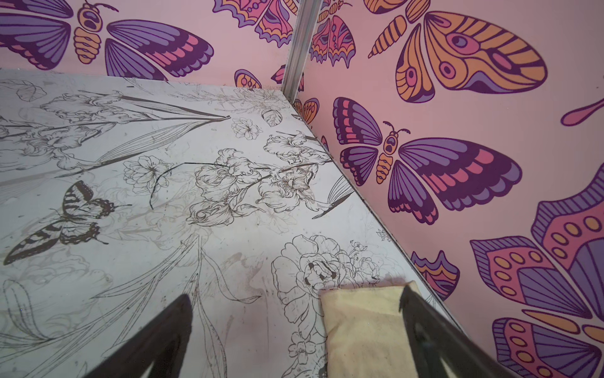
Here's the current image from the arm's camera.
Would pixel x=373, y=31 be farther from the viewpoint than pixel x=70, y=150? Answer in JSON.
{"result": true}
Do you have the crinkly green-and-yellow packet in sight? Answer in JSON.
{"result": false}
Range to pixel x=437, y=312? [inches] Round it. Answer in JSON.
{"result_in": 3}
